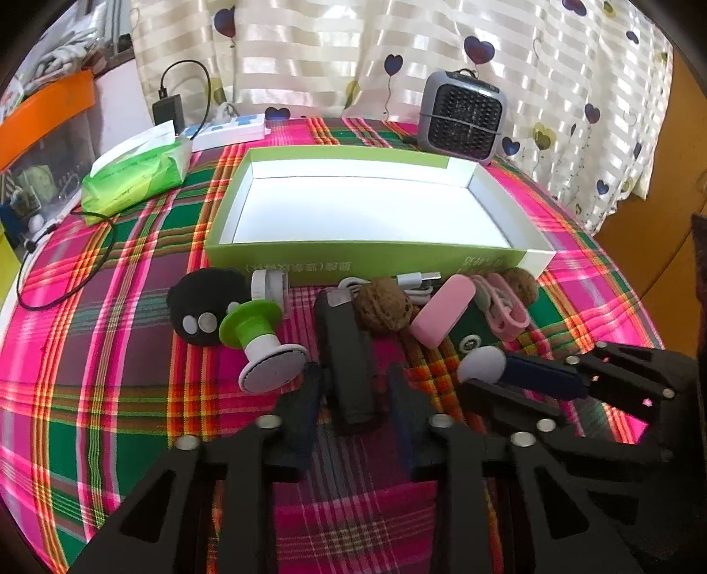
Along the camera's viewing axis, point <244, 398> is 0.119 m out.
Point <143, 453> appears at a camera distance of 0.090 m.
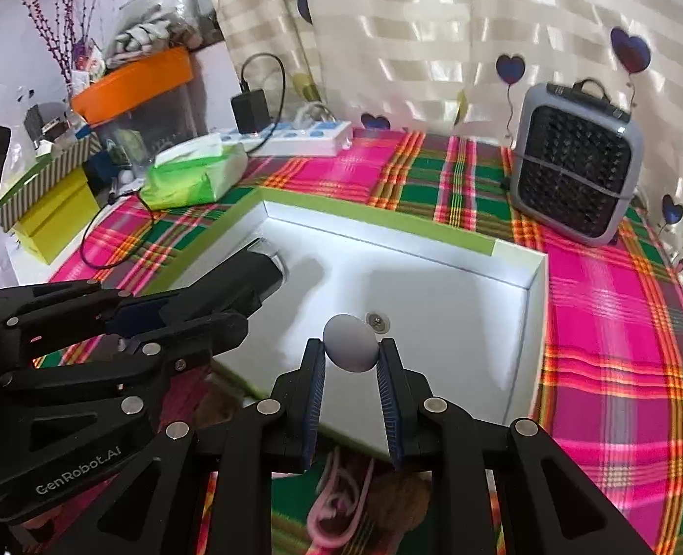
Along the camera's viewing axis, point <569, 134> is 0.169 m out.
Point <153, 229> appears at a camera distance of 0.308 m.
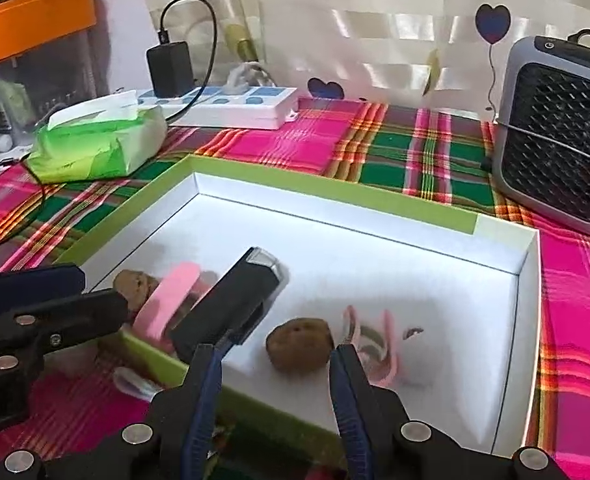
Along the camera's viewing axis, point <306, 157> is 0.355 m out.
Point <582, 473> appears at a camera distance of 0.121 m.
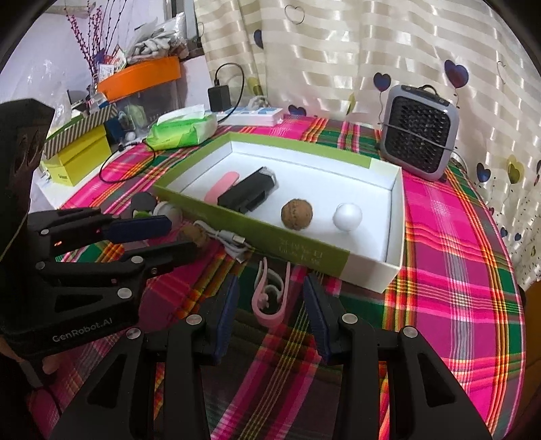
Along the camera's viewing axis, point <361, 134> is 0.379 m out.
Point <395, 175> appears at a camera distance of 0.209 m.
